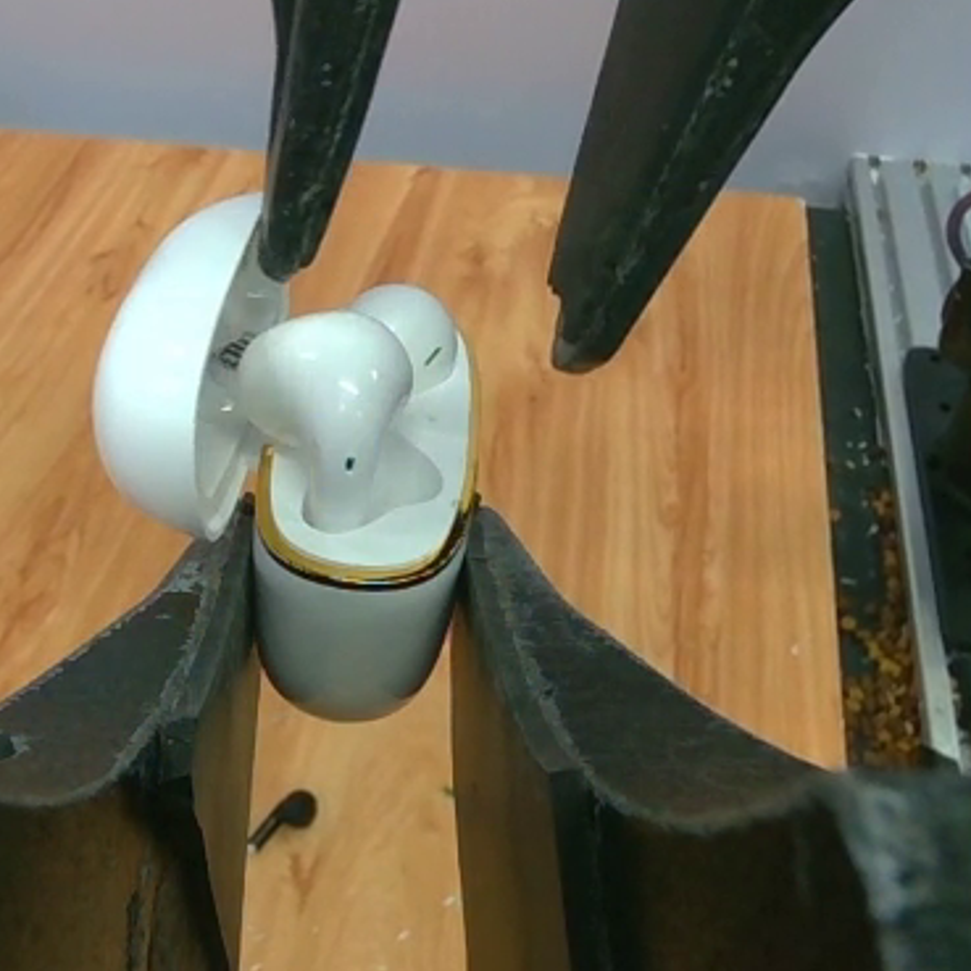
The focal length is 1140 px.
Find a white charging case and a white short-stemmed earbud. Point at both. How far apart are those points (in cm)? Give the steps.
White charging case: pixel (356, 585), depth ≈ 11.0 cm
White short-stemmed earbud: pixel (324, 369), depth ≈ 11.1 cm
Gap across the image ≈ 2.1 cm
Depth gap = 11.1 - 11.0 = 0.1 cm
Straight-line distance = sqrt(gap across the image^2 + depth gap^2) = sqrt(2.1^2 + 0.1^2) = 2.1 cm
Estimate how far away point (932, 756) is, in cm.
46.1
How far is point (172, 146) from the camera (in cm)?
83.5
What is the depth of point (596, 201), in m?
0.123
